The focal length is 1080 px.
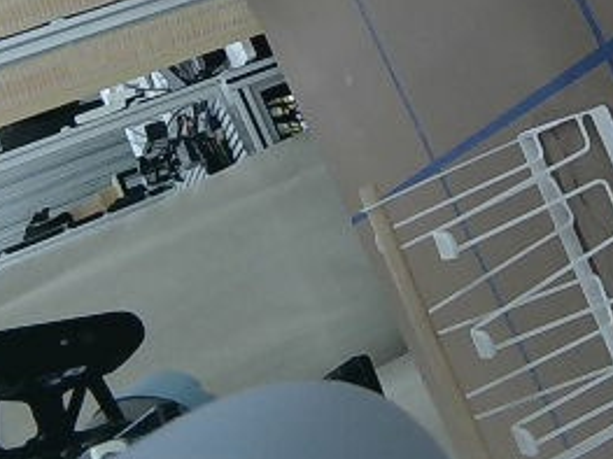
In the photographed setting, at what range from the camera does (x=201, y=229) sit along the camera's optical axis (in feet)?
6.35

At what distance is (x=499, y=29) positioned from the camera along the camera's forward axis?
84.0 cm

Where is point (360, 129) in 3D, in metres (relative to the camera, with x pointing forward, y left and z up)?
(1.270, -0.063, 0.118)

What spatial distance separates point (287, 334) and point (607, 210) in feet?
3.87

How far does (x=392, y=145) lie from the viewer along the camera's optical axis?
1189 mm

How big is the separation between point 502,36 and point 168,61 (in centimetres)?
119.6

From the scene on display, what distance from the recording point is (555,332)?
97.0 cm

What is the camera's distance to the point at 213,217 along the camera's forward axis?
6.373 feet

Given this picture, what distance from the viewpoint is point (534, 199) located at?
902 millimetres

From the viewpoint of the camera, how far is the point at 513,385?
1116 millimetres

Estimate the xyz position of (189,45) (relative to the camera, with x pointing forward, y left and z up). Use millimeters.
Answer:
(1973, 213, 337)

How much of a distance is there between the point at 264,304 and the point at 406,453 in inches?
69.25

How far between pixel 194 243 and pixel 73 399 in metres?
1.37

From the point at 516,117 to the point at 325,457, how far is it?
747 mm

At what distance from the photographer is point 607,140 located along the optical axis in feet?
2.46

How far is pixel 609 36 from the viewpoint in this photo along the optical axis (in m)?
0.70

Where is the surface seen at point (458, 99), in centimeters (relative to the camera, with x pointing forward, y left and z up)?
(97.6, -13.9, 11.9)
